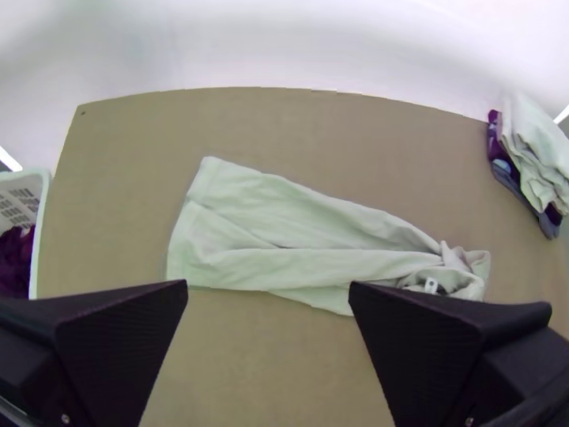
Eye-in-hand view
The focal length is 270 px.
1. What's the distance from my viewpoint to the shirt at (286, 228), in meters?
0.365
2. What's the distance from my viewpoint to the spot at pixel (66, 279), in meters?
0.296
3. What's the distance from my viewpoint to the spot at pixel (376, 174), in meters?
0.423
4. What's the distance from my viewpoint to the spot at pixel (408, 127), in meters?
0.475
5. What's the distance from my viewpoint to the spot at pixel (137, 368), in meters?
0.061
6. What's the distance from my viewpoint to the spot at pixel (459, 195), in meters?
0.441
